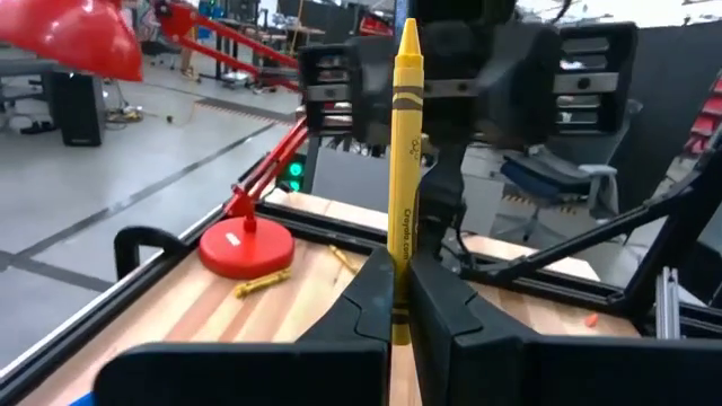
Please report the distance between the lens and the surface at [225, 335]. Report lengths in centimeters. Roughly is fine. 44 cm
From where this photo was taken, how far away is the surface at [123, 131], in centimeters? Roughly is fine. 345 cm
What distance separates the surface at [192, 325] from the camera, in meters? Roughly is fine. 0.45 m
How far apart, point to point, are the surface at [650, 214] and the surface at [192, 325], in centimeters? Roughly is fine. 66 cm
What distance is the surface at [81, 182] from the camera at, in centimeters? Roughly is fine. 248 cm
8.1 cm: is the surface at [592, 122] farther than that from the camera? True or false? true
